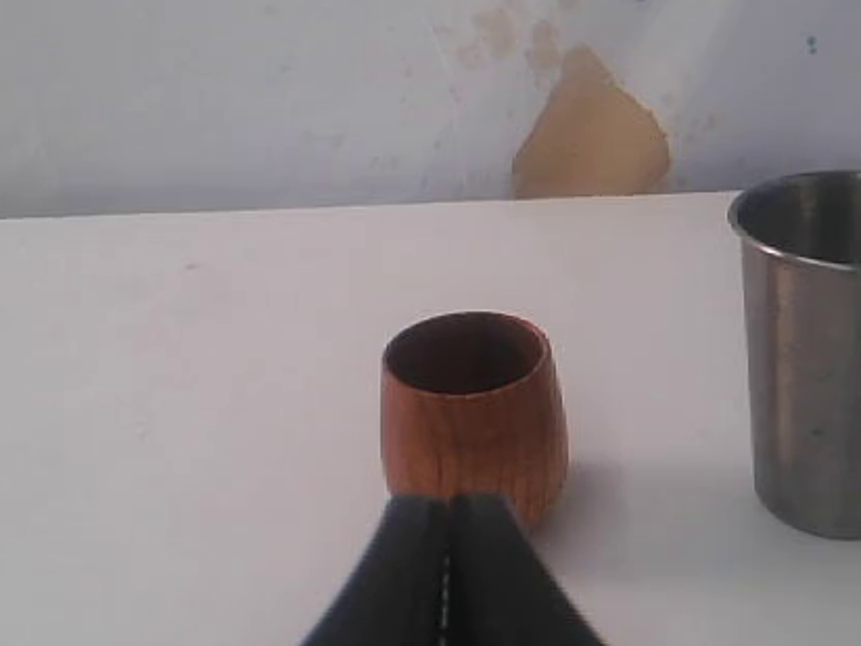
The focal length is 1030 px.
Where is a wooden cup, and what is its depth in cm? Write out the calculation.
Pixel: (471, 398)
Endpoints: (381, 420), (563, 420)
Span in pixels = 563 - 381 = 182 px
True span ≈ 7.2 cm
Depth = focal length * true span / span in pixels = 1030 * 7.2 / 182 = 40.7 cm
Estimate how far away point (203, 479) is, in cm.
47.6
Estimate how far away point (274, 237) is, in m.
0.75
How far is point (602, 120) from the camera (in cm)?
76.0
